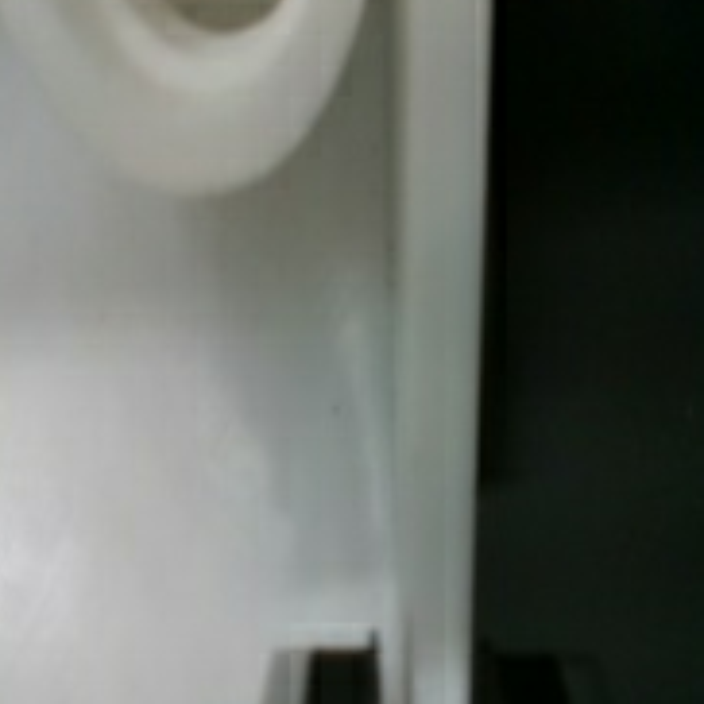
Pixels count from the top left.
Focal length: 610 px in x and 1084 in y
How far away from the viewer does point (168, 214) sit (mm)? 86mm
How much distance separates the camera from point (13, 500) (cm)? 9.5cm
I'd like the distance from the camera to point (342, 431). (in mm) 94mm
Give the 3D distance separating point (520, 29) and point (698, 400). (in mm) 45mm
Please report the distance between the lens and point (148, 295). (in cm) 8.9cm
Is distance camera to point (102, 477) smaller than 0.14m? yep
